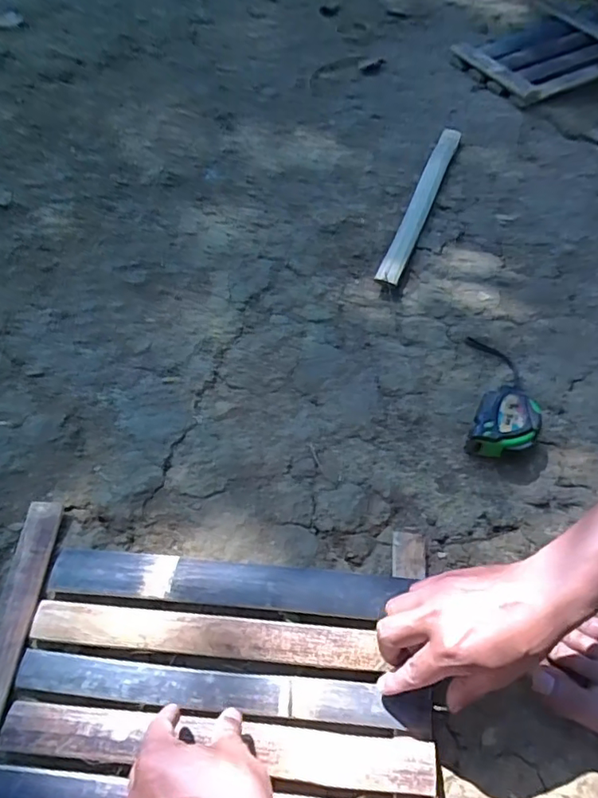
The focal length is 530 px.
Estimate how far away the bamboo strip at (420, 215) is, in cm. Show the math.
Endpoints: (455, 129), (384, 283)
Physical size ≈ 24.2 cm
Size in pixels = √((455 - 384)² + (283 - 129)²) = 170 px
Distance from the camera = focal length × physical size / size in pixels = 530 × 24.2 / 170 = 75.4 cm
